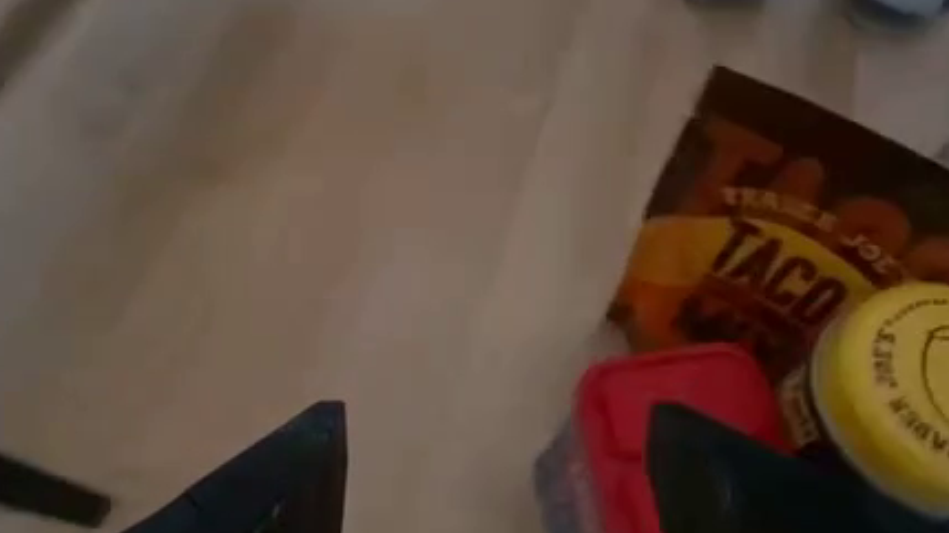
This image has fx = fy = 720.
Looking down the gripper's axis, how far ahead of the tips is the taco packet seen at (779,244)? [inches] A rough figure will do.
about 3 inches
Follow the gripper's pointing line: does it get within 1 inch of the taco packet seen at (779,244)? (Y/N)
N
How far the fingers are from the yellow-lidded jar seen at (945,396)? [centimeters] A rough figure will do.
about 10 centimeters
